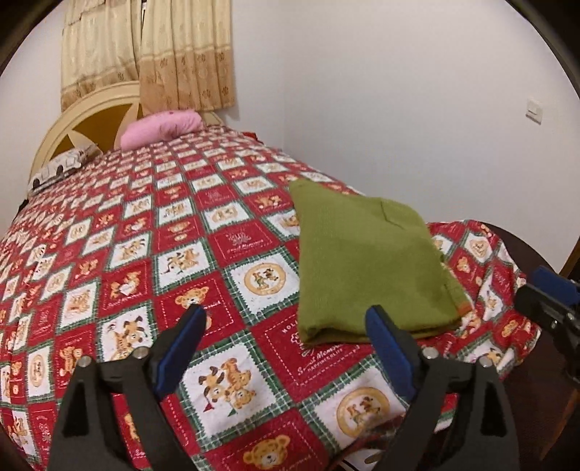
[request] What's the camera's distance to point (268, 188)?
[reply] 480 millimeters
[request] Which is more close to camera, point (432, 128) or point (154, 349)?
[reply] Point (154, 349)
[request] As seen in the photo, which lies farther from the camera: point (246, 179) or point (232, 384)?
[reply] Point (246, 179)
